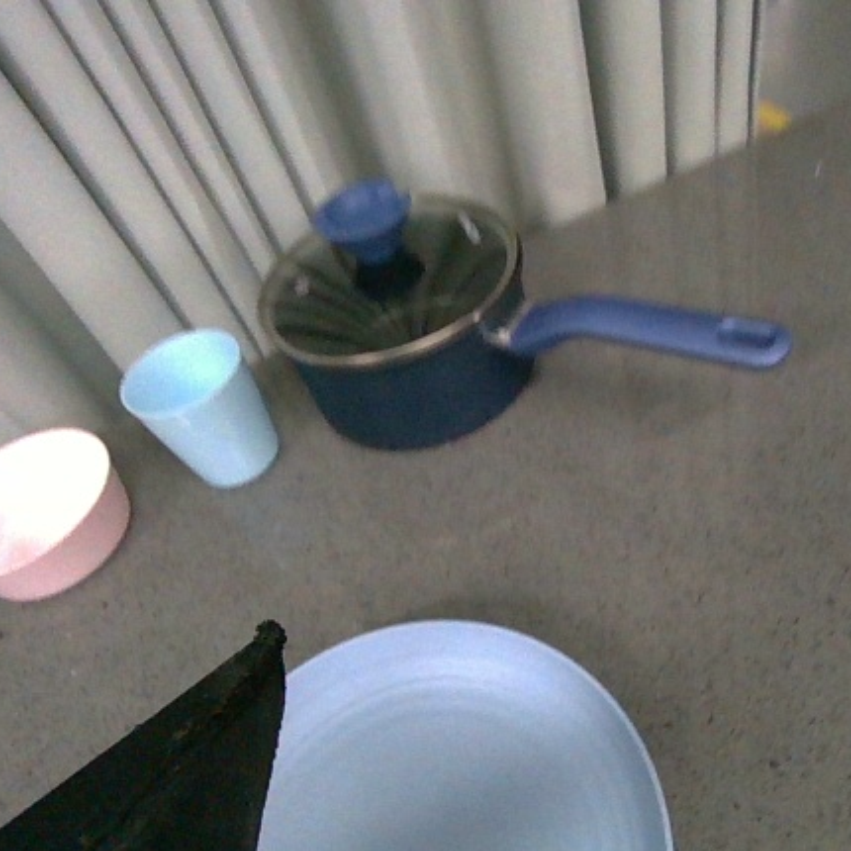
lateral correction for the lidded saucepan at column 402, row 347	left
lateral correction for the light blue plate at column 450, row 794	left
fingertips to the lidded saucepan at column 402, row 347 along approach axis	35 centimetres
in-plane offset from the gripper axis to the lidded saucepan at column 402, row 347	9 centimetres to the left, then 9 centimetres down
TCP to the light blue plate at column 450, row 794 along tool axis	17 centimetres
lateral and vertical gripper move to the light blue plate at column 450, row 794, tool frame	5 centimetres to the left, then 24 centimetres down
